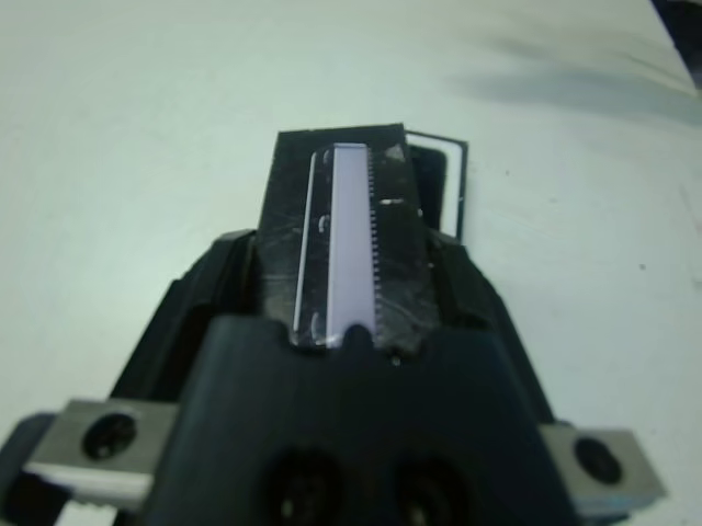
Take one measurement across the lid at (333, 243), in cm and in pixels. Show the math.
Real span ≈ 5.1 cm
Opposite edges: (255, 248), (426, 239)
Span in pixels = √((426 - 255)² + (248 - 239)²) = 171 px
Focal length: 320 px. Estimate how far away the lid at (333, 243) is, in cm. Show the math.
Distance = focal length × real span / span in pixels = 320 × 5.1 / 171 = 9.5 cm
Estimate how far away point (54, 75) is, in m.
0.26
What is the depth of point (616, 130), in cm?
23.8
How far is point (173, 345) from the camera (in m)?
0.07
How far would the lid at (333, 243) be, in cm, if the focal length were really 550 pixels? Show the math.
Distance = focal length × real span / span in pixels = 550 × 5.1 / 171 = 16.4 cm
